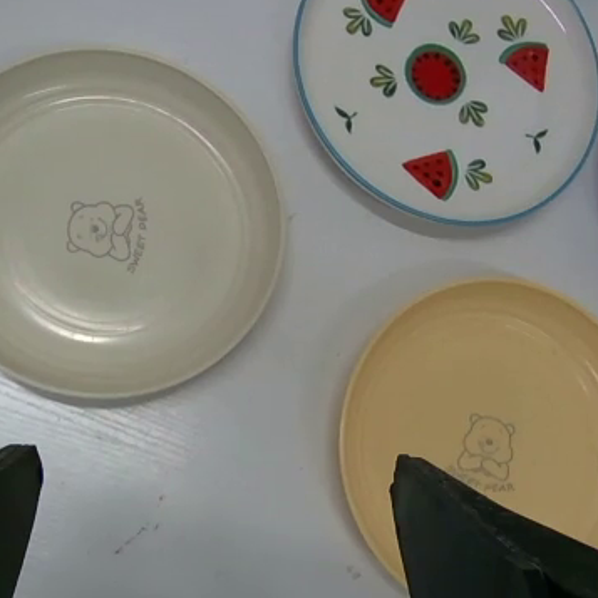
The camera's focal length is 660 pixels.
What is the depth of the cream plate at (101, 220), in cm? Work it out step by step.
Real size ≈ 19.7 cm
Opposite edges: (19, 65), (178, 382)
Size in the image = √((178 - 19)² + (382 - 65)²) = 355 px
Depth = focal length · real size / size in the image = 660 · 19.7 / 355 = 36.6 cm
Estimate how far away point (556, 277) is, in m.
0.419
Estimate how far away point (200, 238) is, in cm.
38.4
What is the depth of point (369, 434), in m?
0.381
